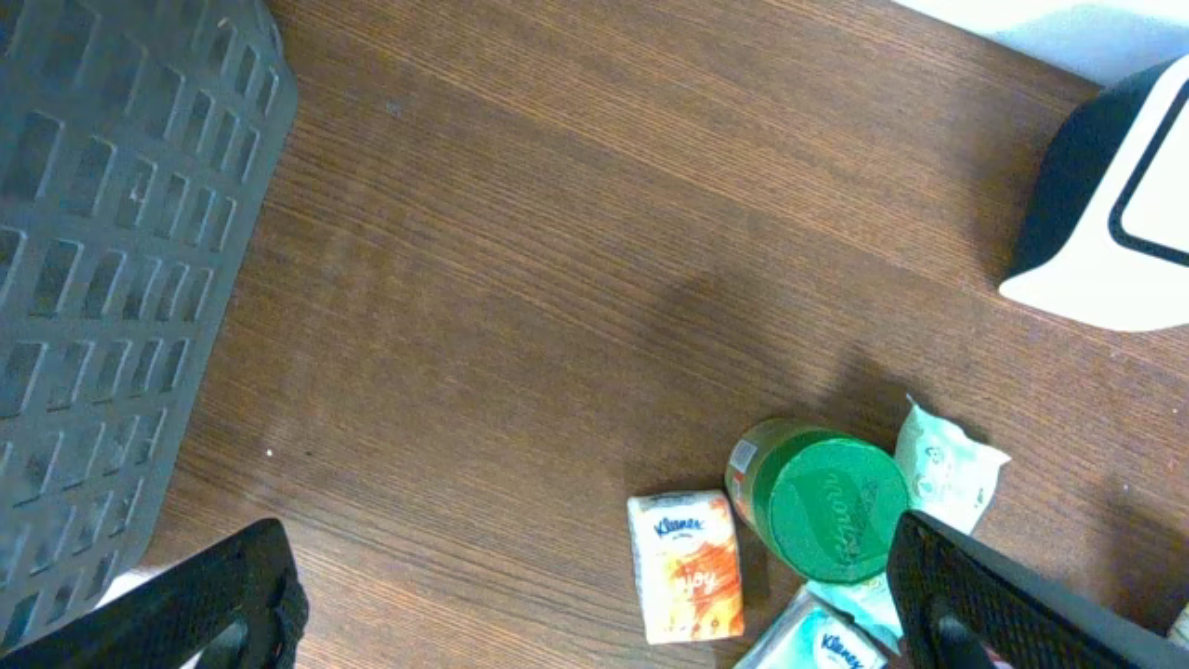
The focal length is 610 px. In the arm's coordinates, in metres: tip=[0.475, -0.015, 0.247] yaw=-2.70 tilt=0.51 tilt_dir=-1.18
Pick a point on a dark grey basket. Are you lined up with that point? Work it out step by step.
Dark grey basket: pixel (151, 90)
Going straight down, the gripper lands at: (583, 419)
Error right in the picture: about -0.165 m
Error up in the picture: about 0.133 m
Picture right, in the arm's axes = (cos(yaw), sin(yaw)) = (cos(-2.70), sin(-2.70)) = (-0.904, -0.427)
Picture up, in the arm's axes = (-sin(yaw), cos(yaw)) = (0.427, -0.904)
Move = error right * picture right + error up * picture up = -0.165 * (-0.904, -0.427) + 0.133 * (0.427, -0.904) = (0.206, -0.050) m
Goal = tip + move = (0.475, -0.015) + (0.206, -0.050) = (0.681, -0.065) m
Length of the move = sqrt(0.206^2 + (-0.050)^2) = 0.212 m
Lined up (within 0.02 m)? 0.212 >= 0.02, so no
